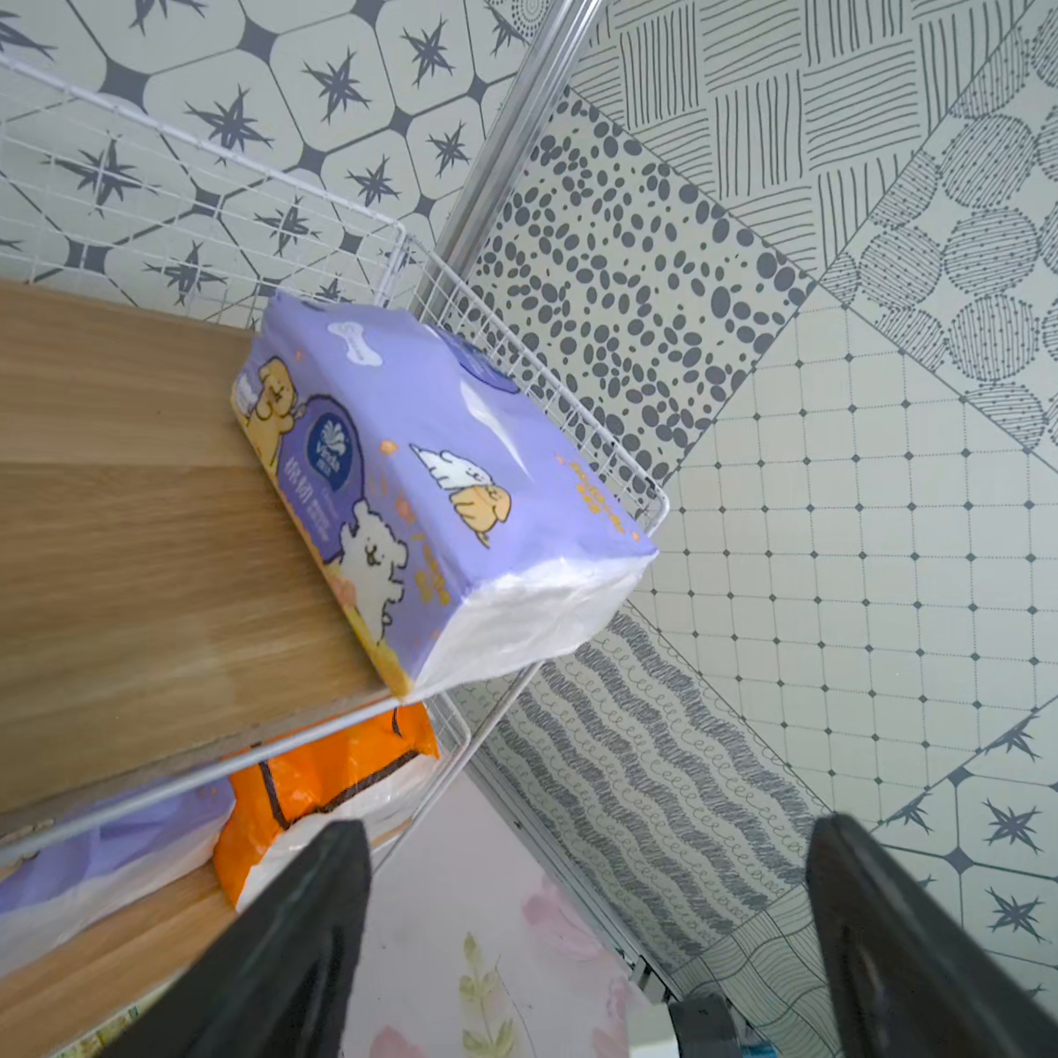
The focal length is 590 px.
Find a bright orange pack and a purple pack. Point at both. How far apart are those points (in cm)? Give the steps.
Bright orange pack: at (309, 780), depth: about 24.8 cm
Purple pack: at (479, 548), depth: about 15.9 cm
Difference across the image: about 12.9 cm
Depth difference = 24.8 - 15.9 = 8.9 cm
Straight-line distance = sqrt(difference across the image^2 + depth difference^2) = sqrt(12.9^2 + 8.9^2) = 15.7 cm
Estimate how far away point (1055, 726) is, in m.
0.48
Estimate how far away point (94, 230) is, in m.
0.41
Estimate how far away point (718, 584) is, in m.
0.59
